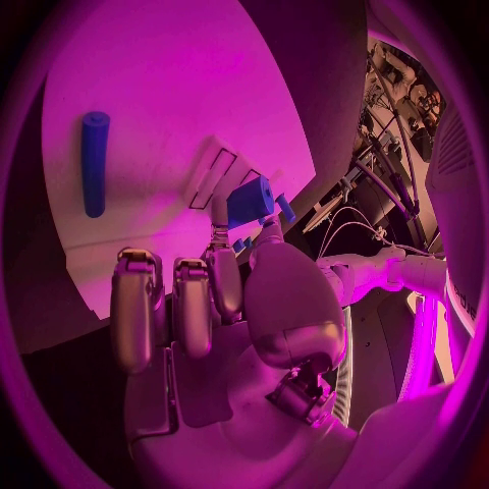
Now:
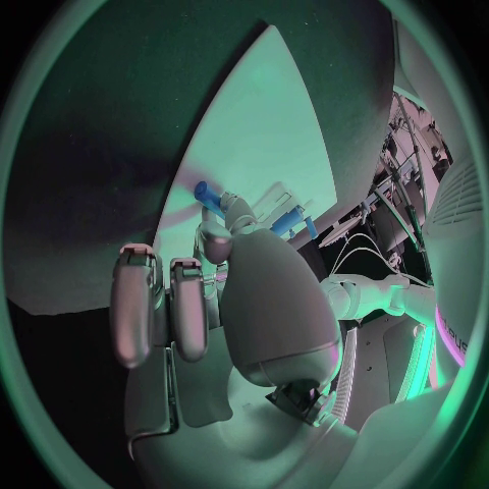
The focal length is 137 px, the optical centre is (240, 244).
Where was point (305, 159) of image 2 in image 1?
[248, 95]
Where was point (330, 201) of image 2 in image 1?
[307, 174]
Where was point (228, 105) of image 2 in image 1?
out of view
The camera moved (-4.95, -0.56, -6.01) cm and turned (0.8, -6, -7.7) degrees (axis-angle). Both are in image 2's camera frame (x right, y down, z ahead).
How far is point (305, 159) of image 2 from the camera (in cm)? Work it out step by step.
In image 1: (248, 95)
Lens distortion: too large to triangulate
Depth ~ 13.8 cm
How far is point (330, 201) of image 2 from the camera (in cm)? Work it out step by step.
In image 1: (307, 174)
Lens distortion: too large to triangulate
Depth ~ 28.6 cm
